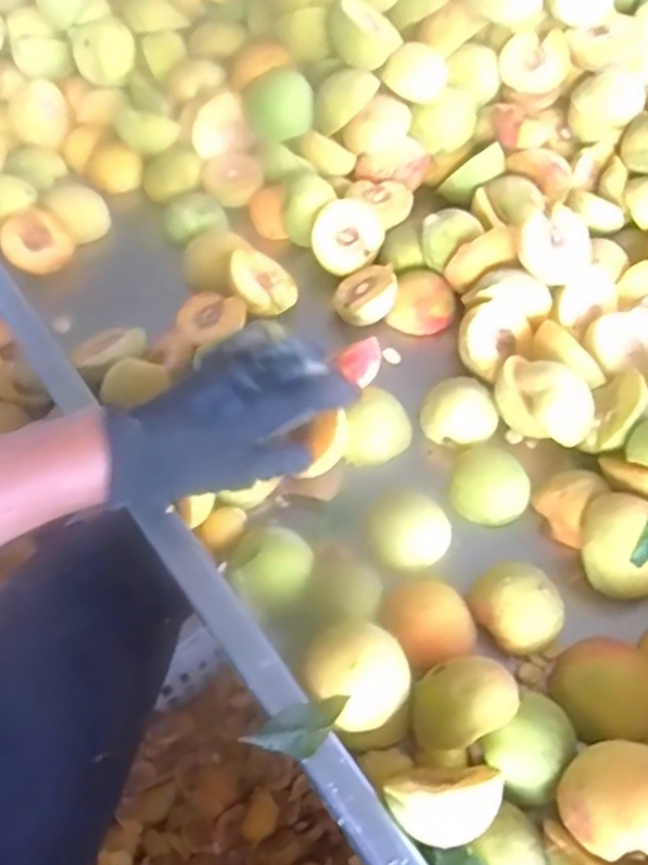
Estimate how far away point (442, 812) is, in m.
0.340
